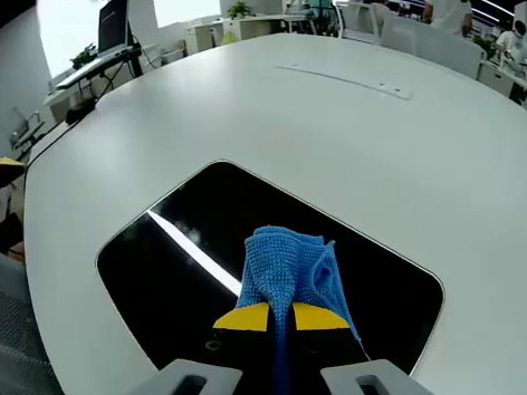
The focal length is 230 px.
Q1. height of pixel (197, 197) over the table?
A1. 0.0 centimeters.

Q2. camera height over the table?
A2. 14.0 centimeters.

